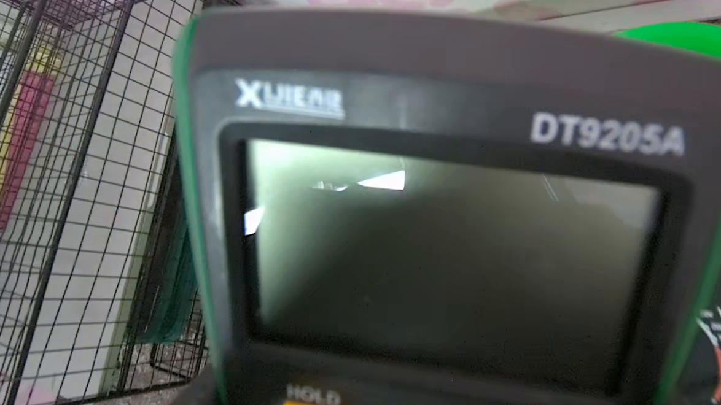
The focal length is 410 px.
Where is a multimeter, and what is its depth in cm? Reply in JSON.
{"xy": [461, 158], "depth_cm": 5.4}
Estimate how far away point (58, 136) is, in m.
0.39
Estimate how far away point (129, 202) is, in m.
0.31
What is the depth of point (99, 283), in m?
0.29
